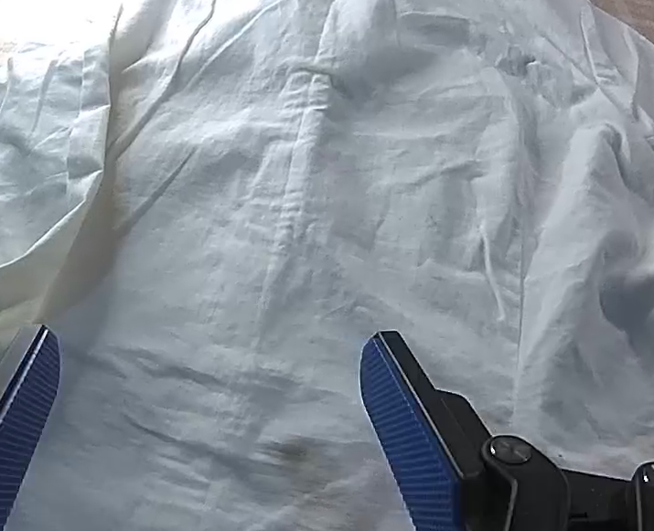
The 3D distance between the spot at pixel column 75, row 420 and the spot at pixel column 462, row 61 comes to 28.1 centimeters.
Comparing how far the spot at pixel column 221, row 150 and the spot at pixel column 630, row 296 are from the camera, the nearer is the spot at pixel column 630, row 296.
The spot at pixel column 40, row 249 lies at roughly 23.8 centimeters from the camera.
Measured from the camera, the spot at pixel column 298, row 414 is 21.4 centimeters away.
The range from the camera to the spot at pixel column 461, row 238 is 25.4 centimeters.
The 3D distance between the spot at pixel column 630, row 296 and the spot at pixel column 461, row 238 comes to 8.4 centimeters.
